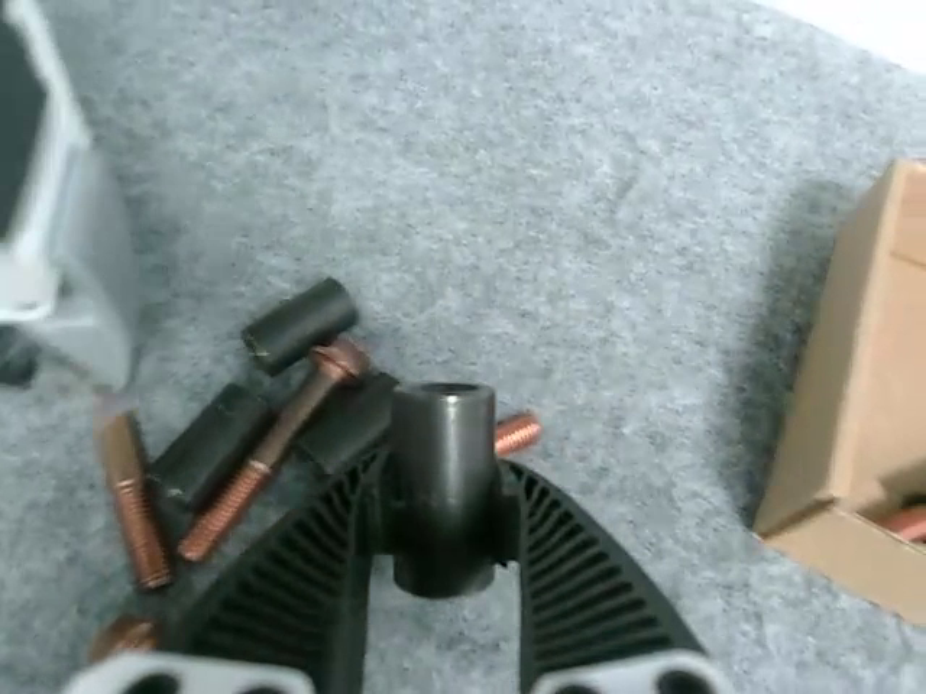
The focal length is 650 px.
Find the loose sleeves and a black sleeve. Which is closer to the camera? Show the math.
Loose sleeves: at (300, 323), depth ≈ 19.8 cm
Black sleeve: at (442, 434), depth ≈ 11.2 cm
Compare the depths: 11.2 < 19.8
Closer to the camera: black sleeve
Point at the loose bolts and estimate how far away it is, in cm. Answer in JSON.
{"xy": [282, 434], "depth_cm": 18.5}
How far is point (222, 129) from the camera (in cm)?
25.3
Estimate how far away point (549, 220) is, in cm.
25.2
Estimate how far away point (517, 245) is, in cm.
24.4
